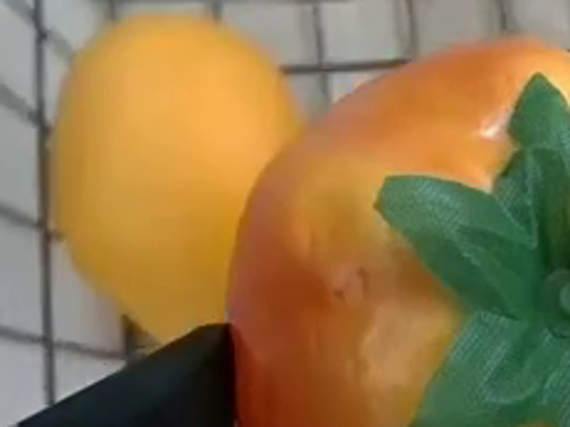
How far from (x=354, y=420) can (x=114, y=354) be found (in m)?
0.144

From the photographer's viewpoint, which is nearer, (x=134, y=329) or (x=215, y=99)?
(x=215, y=99)

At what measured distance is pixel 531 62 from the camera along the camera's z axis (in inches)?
3.72

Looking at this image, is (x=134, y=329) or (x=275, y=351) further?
(x=134, y=329)

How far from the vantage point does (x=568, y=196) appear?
0.083 m

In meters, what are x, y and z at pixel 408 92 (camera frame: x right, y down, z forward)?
(0.015, -0.015, 0.097)

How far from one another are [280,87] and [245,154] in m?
0.021

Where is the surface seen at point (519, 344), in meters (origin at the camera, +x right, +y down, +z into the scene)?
(0.024, 0.013, 0.080)

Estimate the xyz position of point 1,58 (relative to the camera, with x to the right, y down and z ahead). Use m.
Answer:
(-0.075, -0.042, 0.241)

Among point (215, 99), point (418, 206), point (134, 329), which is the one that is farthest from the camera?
point (134, 329)

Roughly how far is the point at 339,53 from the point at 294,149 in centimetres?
14.4

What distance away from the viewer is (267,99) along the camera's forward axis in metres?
0.184

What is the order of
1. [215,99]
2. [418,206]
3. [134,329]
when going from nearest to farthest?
[418,206] < [215,99] < [134,329]

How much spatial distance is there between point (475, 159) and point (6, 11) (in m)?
0.190

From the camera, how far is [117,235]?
17.6 centimetres

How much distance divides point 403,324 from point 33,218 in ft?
0.538

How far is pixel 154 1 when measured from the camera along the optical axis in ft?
0.802

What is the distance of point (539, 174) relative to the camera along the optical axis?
3.33 inches

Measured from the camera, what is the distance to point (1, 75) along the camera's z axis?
0.786 feet

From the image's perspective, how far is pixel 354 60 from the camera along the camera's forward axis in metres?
0.239

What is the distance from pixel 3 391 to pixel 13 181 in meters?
0.054

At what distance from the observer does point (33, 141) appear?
0.234 meters
